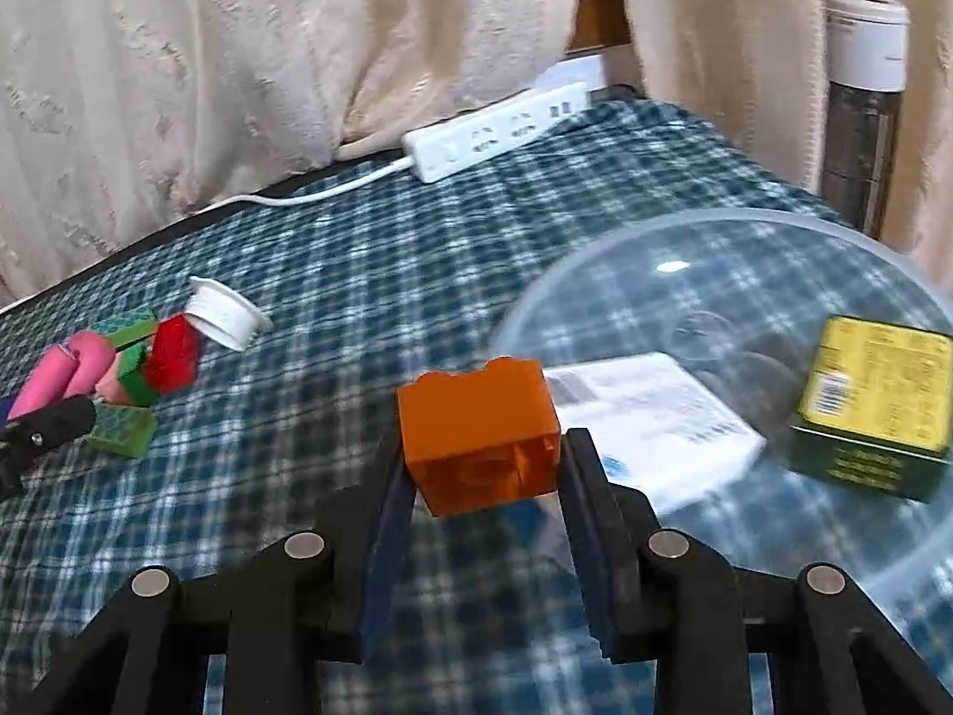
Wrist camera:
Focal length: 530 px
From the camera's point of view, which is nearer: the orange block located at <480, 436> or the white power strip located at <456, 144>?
the orange block
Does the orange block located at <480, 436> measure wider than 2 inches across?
no
